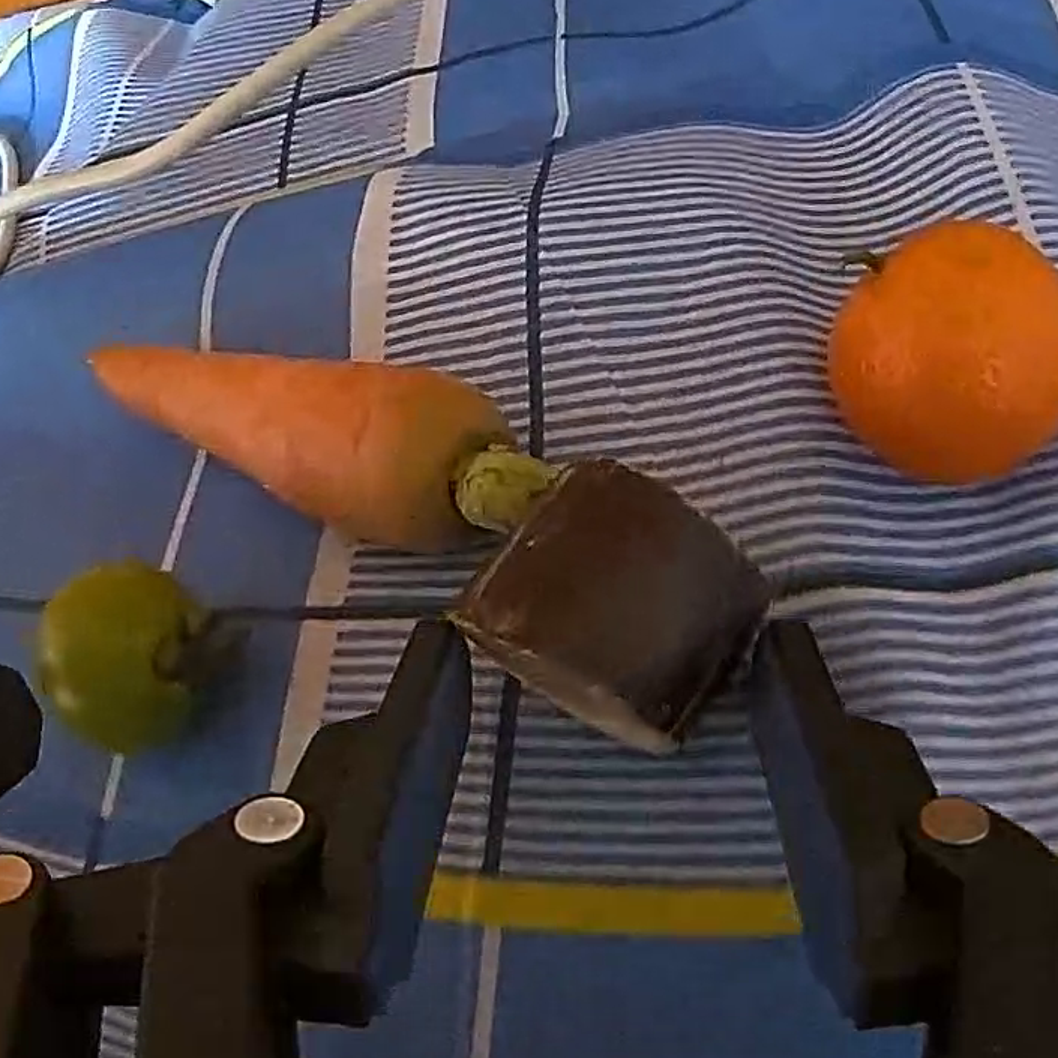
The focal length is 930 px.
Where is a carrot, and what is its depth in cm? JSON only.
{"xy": [374, 450], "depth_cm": 14.1}
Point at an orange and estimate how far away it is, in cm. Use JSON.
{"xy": [958, 348], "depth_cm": 11.7}
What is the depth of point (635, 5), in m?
0.23
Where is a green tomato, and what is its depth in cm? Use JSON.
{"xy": [116, 634], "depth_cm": 13.1}
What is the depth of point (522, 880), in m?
0.12
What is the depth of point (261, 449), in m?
0.16
